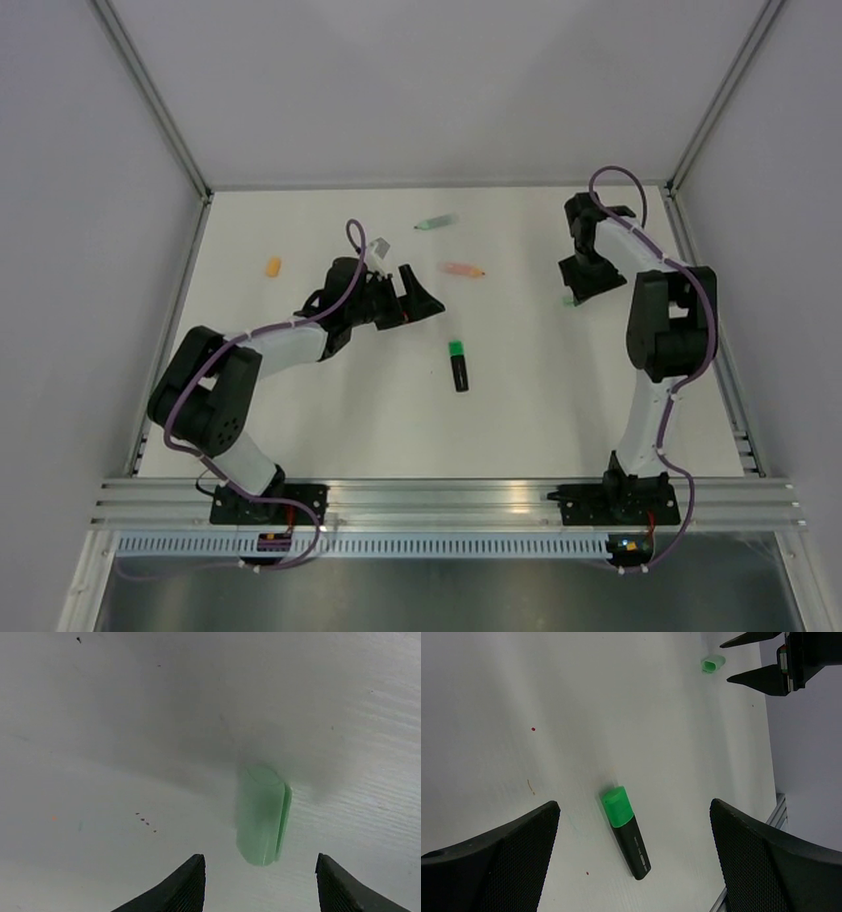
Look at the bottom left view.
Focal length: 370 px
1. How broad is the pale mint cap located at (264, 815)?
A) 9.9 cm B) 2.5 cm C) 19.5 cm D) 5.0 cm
B) 2.5 cm
